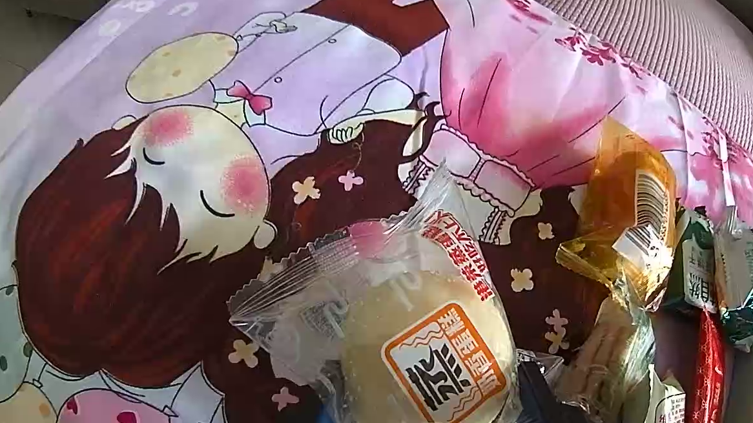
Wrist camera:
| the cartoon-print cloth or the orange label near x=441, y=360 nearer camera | The orange label |
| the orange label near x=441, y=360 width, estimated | 2.4 cm |
